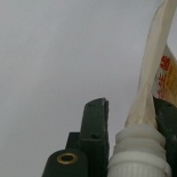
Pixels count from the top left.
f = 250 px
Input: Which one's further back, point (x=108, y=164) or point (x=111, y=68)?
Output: point (x=111, y=68)
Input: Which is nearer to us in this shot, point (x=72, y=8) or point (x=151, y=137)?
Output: point (x=151, y=137)
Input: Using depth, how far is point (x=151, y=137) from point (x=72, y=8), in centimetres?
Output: 22.7
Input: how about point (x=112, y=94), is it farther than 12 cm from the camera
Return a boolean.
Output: True
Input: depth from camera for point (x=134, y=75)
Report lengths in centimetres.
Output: 24.0
